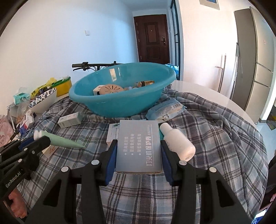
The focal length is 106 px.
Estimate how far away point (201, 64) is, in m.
1.199
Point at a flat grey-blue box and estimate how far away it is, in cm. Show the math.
Pixel: (138, 146)
Endpoints: (117, 146), (160, 146)
Size in the image = 160 - 117 = 43 px
Real size ~ 4.6 cm
Distance = focal length * real size / size in the image = 106 * 4.6 / 43 = 11.3 cm
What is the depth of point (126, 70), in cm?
44.8
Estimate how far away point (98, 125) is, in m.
0.276
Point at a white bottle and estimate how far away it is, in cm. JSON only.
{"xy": [177, 144], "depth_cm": 15.7}
